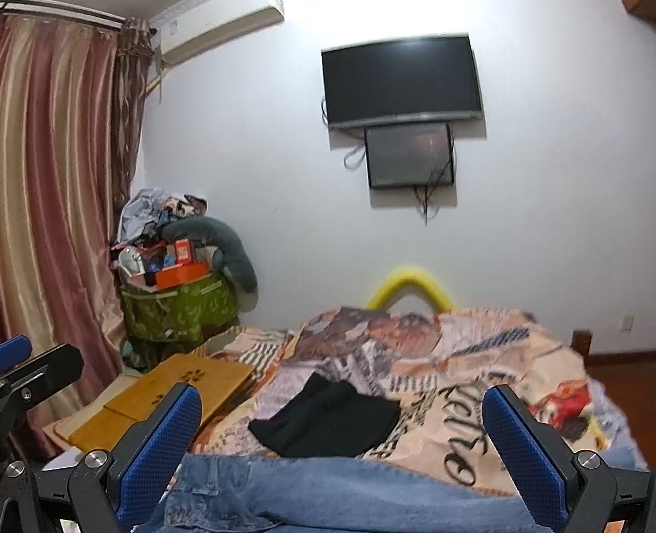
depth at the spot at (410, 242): 1.61 meters
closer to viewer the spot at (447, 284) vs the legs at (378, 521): The legs at (378, 521)
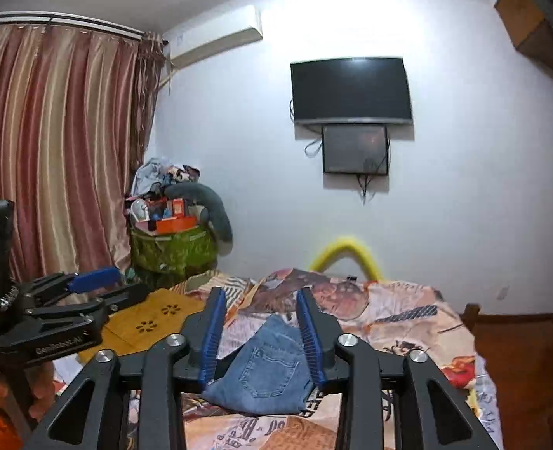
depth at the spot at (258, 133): 1.61 meters
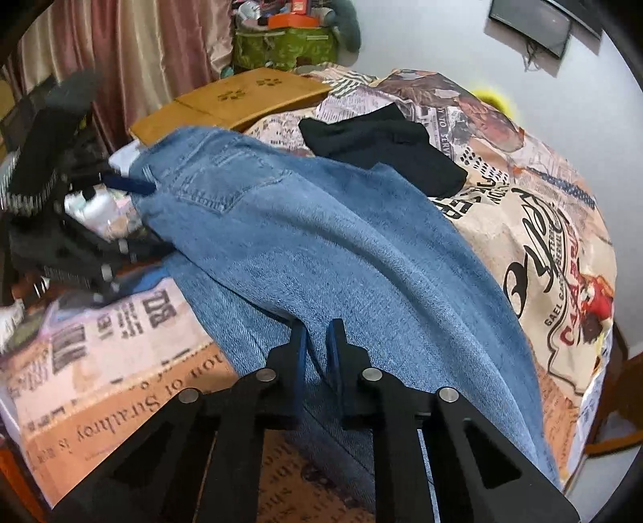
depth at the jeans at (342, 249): 0.16 meters
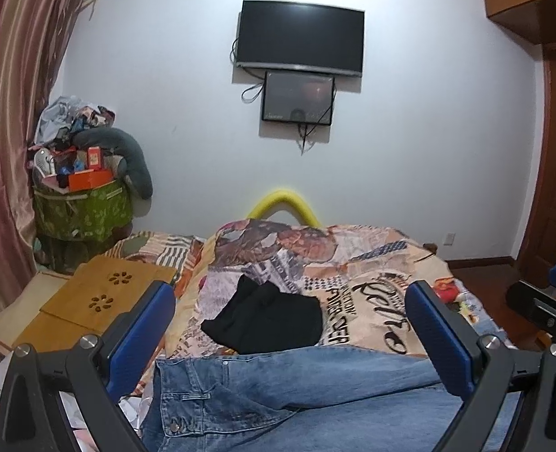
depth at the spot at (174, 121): 1.53 meters
